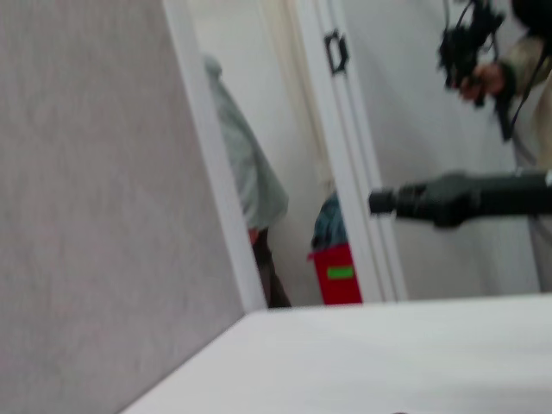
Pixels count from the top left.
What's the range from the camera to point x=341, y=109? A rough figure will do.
about 1.5 m
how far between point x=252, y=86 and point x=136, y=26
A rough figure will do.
about 1.7 m
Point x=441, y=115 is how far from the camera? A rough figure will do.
about 1.9 m
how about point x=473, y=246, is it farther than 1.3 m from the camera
yes
